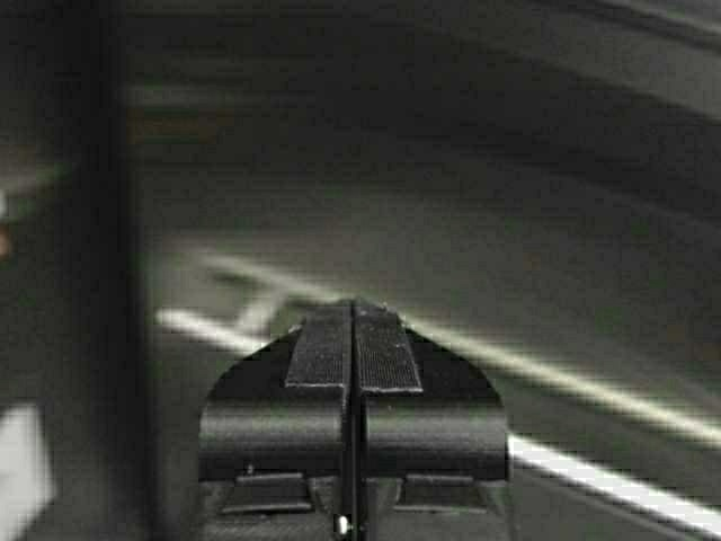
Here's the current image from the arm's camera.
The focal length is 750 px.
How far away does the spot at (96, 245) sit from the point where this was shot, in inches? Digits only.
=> 24.4
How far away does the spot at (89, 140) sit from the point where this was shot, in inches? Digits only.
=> 22.4
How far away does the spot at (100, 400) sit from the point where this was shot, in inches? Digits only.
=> 28.0
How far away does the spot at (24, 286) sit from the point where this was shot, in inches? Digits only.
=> 21.9
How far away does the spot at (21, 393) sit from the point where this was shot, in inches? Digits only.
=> 23.5
